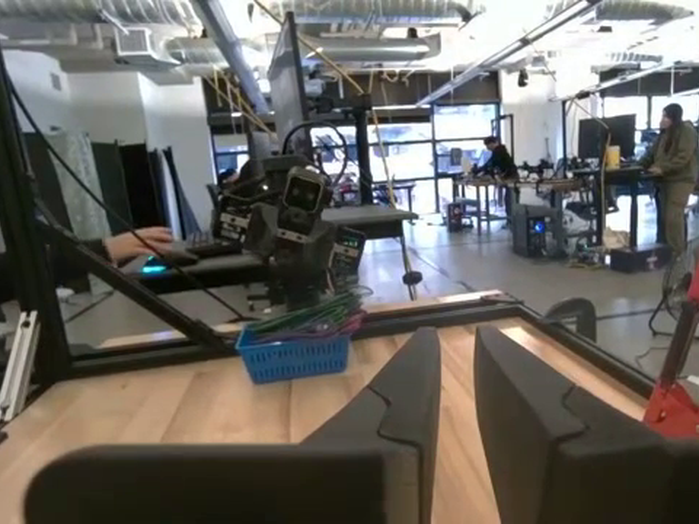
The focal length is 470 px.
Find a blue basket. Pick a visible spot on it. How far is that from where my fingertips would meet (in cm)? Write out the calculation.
Where the fingertips would meet: pixel (459, 346), depth ≈ 10.9 cm
Blue basket: pixel (278, 361), depth ≈ 62.2 cm
Forward = object depth - fingertip depth = 62.2 - 10.9 = 51.3 cm
Right of the fingertips ≈ -18.8 cm
Down from the fingertips ≈ 10.8 cm
Distance = √(forward² + right² + down²) = √(51.3² + (-18.8)² + 10.8²) = 55.7 cm
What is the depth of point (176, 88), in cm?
551.4
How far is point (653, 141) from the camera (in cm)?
428.9
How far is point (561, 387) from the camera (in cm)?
7.4
